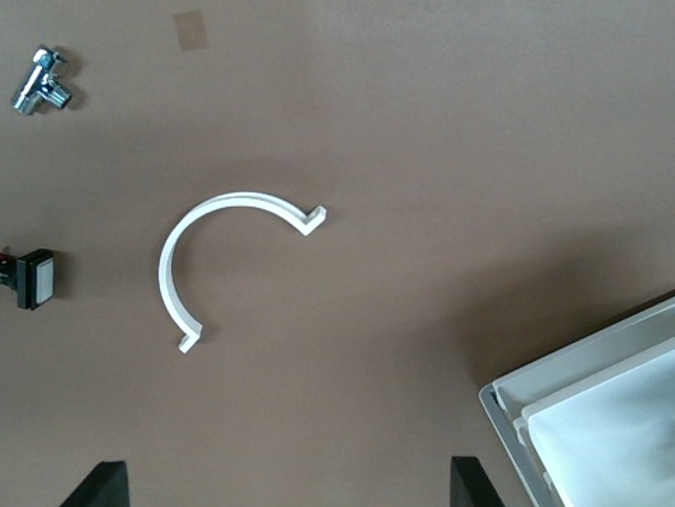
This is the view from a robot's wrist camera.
The white curved strip sideways from the fingers: how far?
A) right by 0.067 m
B) left by 0.067 m
B)
